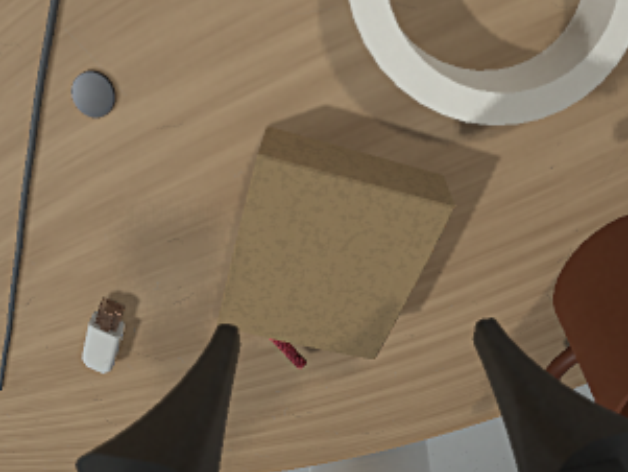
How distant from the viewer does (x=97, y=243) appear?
0.215 m

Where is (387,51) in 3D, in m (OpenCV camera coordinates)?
(0.021, -0.054, 0.137)

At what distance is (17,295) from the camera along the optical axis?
24.1 centimetres

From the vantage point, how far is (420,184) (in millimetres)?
174

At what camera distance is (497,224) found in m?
0.201

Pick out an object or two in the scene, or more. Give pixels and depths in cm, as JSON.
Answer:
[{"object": "box", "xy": [330, 245], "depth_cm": 17.9}, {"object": "plug", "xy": [103, 337], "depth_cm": 23.5}, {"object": "coin", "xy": [92, 92], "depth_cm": 17.1}]

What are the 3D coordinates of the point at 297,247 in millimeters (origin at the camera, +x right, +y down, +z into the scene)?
(-6, 4, 180)

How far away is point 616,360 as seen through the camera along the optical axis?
164 mm

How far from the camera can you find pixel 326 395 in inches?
10.69

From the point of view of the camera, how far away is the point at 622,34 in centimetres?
12.8

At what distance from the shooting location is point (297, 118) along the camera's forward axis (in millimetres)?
176
